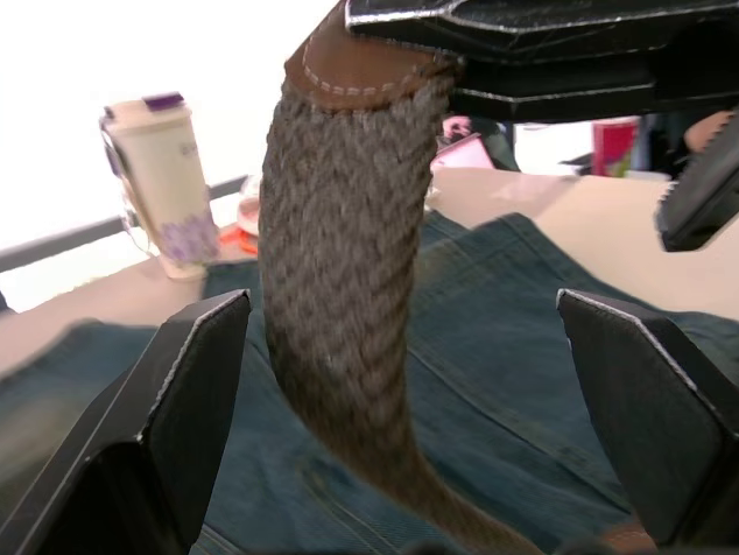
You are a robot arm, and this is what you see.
1. Guess how far point column 645, row 437 is from the lens. (in cm)
7.3 cm
2. Camera distance of point column 449, row 241? (in cm)
39.4 cm
3. distance camera the raised strap @ column 339, row 313
(in cm)
8.5 cm
4. What's the camera depth reading for point column 326, row 133? (in cm)
8.5 cm
